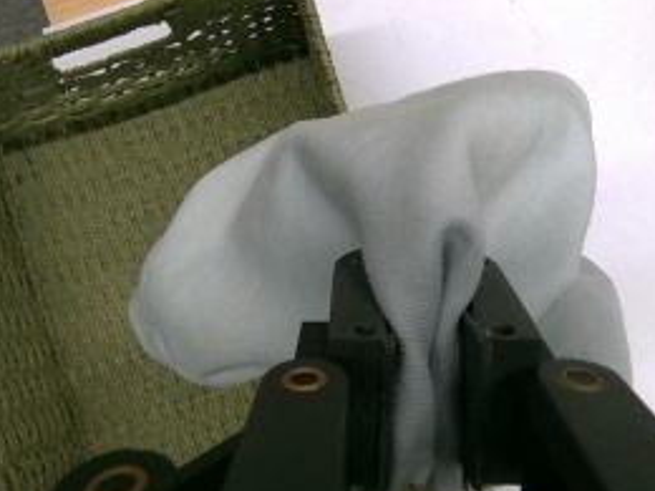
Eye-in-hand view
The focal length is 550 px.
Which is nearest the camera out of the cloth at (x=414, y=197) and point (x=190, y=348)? the cloth at (x=414, y=197)
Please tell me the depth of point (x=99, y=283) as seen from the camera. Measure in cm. 41.4 cm
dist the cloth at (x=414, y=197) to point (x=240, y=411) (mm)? 349 mm
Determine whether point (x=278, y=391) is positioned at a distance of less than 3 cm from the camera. no
